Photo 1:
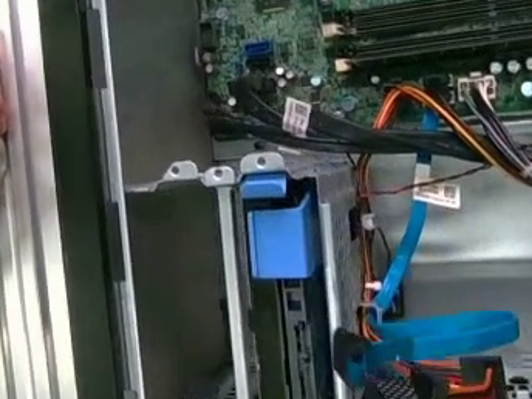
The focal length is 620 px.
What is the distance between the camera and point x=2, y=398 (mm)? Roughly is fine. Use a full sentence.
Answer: The photo places point x=2, y=398 at a depth of 484 mm.
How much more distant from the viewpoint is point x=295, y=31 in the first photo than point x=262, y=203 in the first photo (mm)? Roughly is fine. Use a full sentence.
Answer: The offset in depth of point x=295, y=31 in the first photo relative to point x=262, y=203 in the first photo is 127 mm.
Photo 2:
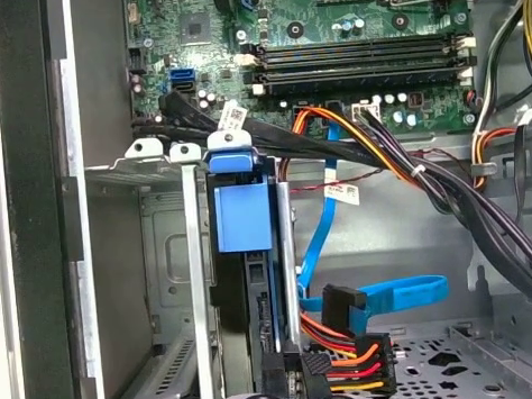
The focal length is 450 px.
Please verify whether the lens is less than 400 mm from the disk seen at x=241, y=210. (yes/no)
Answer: yes
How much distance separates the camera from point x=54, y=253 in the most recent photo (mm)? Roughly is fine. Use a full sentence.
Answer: From where the picture was taken, point x=54, y=253 in the most recent photo is about 161 mm away.
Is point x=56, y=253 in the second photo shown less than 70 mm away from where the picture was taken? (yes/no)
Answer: no
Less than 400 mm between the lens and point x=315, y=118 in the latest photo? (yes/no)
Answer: yes
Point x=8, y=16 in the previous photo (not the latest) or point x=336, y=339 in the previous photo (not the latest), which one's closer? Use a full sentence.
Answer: Of point x=336, y=339 in the previous photo (not the latest) and point x=8, y=16 in the previous photo (not the latest), the camera is closer to point x=336, y=339 in the previous photo (not the latest).
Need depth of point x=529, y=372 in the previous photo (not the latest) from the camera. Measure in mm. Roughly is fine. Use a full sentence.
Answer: The depth of point x=529, y=372 in the previous photo (not the latest) is 359 mm.
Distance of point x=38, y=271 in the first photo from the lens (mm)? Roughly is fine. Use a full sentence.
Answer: In camera coordinates, point x=38, y=271 in the first photo has a depth of 463 mm.
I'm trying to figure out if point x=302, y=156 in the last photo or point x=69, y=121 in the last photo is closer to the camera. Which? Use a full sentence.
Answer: Between point x=69, y=121 in the last photo and point x=302, y=156 in the last photo, the nearer to the camera turns out to be point x=69, y=121 in the last photo.
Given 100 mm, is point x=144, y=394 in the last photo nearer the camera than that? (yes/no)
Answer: no
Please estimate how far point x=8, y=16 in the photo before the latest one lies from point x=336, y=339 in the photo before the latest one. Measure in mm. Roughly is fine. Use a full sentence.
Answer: The actual distance between point x=8, y=16 in the photo before the latest one and point x=336, y=339 in the photo before the latest one is close to 380 mm.
